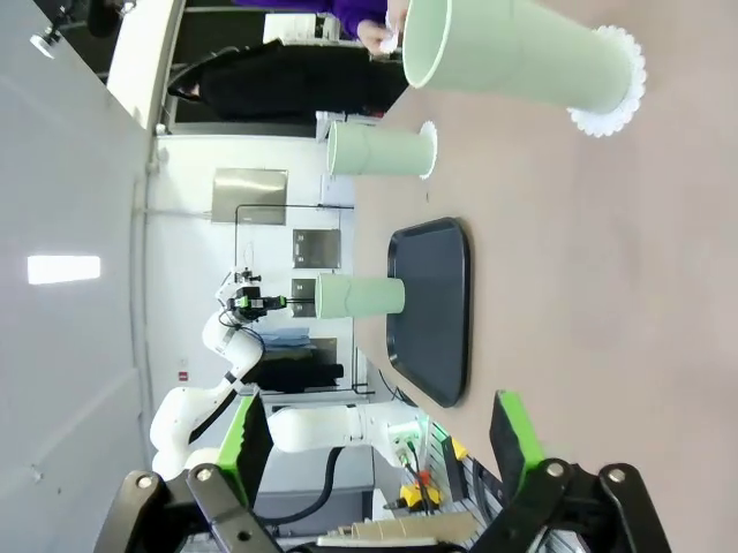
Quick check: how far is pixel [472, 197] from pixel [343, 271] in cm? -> Roughly 401.3 cm.
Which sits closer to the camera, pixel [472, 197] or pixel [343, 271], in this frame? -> That's pixel [472, 197].
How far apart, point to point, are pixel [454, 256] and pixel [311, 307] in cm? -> Looks like 394.1 cm.
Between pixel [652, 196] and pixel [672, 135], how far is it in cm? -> Around 4.6 cm, point to point.
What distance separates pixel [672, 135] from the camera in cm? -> Approximately 21.7 cm.
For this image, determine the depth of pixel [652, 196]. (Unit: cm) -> The depth is 24.2 cm.
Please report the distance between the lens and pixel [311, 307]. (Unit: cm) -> Somewhere near 440.4 cm.
